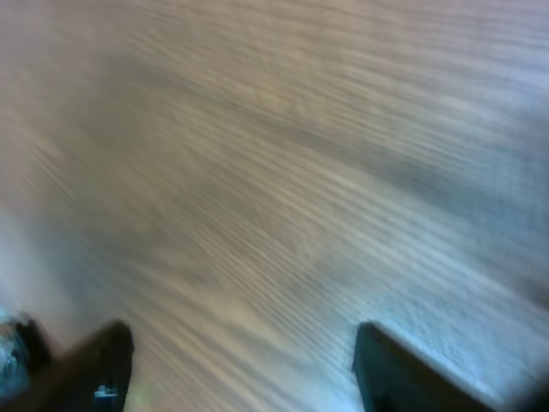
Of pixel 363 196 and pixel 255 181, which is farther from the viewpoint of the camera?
pixel 255 181

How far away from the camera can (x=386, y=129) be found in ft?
0.43

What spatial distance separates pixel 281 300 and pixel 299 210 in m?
0.04

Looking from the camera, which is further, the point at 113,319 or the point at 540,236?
the point at 113,319

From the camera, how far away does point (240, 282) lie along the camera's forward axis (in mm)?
180

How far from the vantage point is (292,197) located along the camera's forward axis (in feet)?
0.52

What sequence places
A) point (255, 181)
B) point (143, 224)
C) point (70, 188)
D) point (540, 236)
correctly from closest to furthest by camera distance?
point (540, 236)
point (255, 181)
point (143, 224)
point (70, 188)

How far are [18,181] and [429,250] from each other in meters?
0.40

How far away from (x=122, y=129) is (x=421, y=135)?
185mm

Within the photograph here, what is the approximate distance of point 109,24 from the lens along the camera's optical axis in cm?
23.6

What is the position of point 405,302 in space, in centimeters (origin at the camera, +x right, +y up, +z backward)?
(4.5, -3.4, -13.3)

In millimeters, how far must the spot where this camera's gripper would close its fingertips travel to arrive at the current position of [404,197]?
74

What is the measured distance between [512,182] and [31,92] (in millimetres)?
380

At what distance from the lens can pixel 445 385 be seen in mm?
64

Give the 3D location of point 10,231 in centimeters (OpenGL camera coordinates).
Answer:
(-29.6, -2.9, -39.0)

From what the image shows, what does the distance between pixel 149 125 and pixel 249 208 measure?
0.301ft

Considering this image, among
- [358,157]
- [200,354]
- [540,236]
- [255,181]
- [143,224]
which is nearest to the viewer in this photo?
[540,236]

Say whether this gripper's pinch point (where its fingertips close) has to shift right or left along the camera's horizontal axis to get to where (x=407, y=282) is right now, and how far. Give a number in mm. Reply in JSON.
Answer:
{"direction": "right", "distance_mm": 54}

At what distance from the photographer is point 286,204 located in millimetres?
160

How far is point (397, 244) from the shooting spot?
0.13 m

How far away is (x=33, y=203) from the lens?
0.34 m

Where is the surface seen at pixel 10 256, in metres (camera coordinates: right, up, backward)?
(-0.300, -0.058, -0.395)

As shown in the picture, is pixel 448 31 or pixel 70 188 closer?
pixel 448 31

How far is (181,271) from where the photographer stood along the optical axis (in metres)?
0.21

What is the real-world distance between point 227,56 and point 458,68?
0.332 ft

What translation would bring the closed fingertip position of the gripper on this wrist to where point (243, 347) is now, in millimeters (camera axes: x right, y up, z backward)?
(-7, -35, -87)

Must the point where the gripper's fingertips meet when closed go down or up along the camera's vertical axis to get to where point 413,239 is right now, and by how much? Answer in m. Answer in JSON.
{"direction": "up", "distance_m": 0.023}
